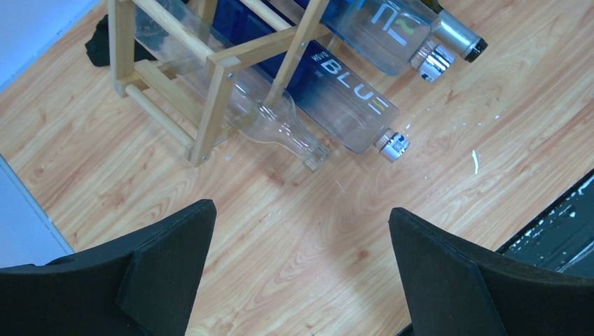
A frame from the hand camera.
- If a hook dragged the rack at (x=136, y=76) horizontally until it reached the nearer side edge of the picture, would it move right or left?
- left
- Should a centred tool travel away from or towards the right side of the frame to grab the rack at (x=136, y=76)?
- away from
